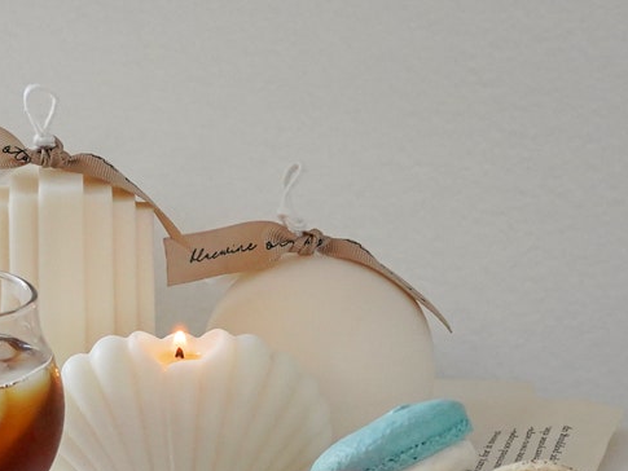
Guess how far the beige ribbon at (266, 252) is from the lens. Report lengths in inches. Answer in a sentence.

It's 27.1 in away.

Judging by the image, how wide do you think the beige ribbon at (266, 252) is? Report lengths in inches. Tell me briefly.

About 0.5 in, judging by the image.

